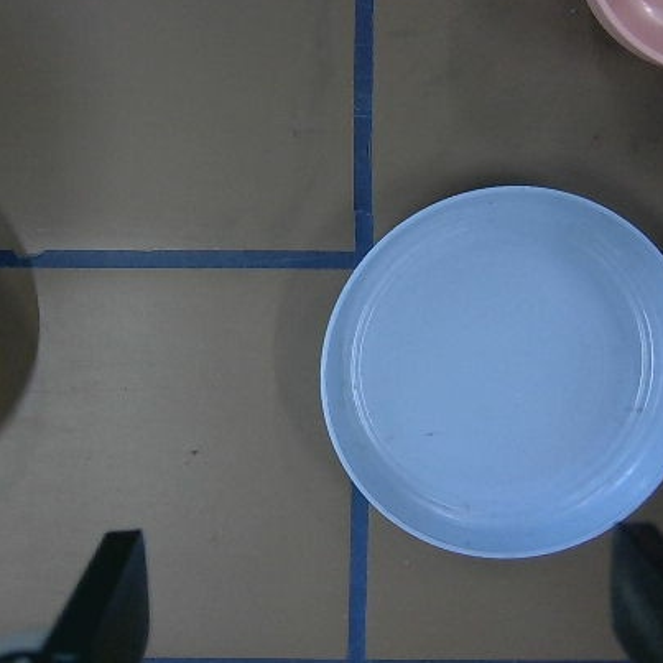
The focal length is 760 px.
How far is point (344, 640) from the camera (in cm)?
44.4
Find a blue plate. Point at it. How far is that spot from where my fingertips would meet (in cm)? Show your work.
Where the fingertips would meet: at (375, 548), depth ≈ 16.0 cm
Blue plate: at (514, 351), depth ≈ 42.0 cm
Forward = object depth - fingertip depth = 42.0 - 16.0 = 26.0 cm
Right of the fingertips ≈ 9.4 cm
Down from the fingertips ≈ -1.1 cm
Straight-line distance = sqrt(forward^2 + right^2 + down^2) = sqrt(26.0^2 + 9.4^2 + (-1.1)^2) = 27.7 cm
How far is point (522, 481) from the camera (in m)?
0.43
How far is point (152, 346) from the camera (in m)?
0.42
